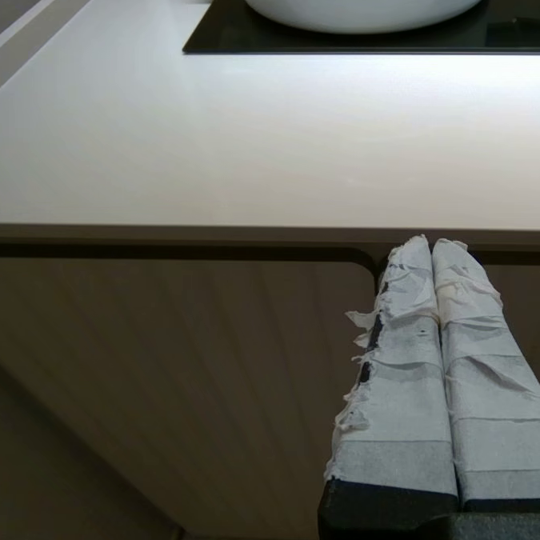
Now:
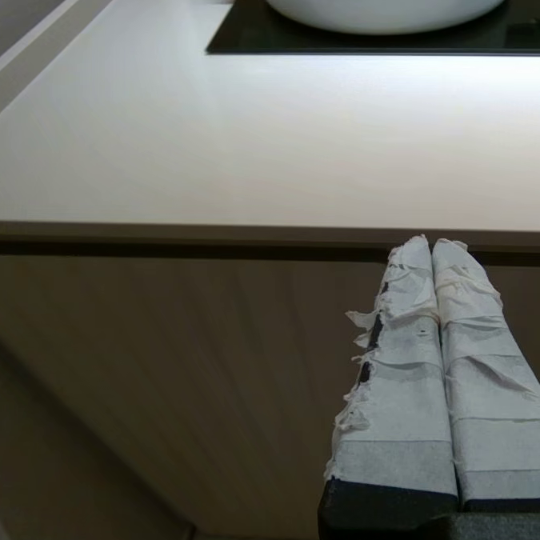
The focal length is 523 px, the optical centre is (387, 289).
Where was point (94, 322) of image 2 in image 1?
[72, 324]
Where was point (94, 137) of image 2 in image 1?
[69, 137]
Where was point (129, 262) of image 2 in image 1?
[104, 264]
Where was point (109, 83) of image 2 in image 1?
[85, 83]
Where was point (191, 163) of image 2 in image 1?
[166, 163]
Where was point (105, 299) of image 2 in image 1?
[81, 301]
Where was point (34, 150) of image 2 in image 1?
[8, 151]
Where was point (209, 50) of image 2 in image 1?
[186, 49]
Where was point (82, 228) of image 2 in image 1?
[54, 229]
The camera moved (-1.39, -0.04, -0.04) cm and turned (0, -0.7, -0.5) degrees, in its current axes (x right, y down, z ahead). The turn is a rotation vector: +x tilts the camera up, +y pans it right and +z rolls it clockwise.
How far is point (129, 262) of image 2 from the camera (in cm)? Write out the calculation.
In image 1: (104, 264)
Lens distortion: small
Without the rotation = (104, 264) rotated by (0, 0.7, 0.5) degrees = (112, 262)
Parallax in x = 112 − 129 = -17 px
Pixels from centre = 112 − 387 = -275 px
Depth = (focal length × move right − pixels from centre × move ahead) / parallax = (523 × (-1.39) − (-275) × (-0.04)) / (-17) = (-726.97 − 11) / (-17) = -737.97 / (-17) = 43.4 cm
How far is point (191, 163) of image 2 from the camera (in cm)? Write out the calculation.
In image 1: (166, 163)
Lens distortion: small
Without the rotation = (166, 163) rotated by (0, 0.7, 0.5) degrees = (175, 162)
Parallax in x = 175 − 191 = -16 px
Pixels from centre = 175 − 387 = -212 px
Depth = (focal length × move right − pixels from centre × move ahead) / parallax = (523 × (-1.39) − (-212) × (-0.04)) / (-16) = (-726.97 − 8.48) / (-16) = -735.45 / (-16) = 46.0 cm
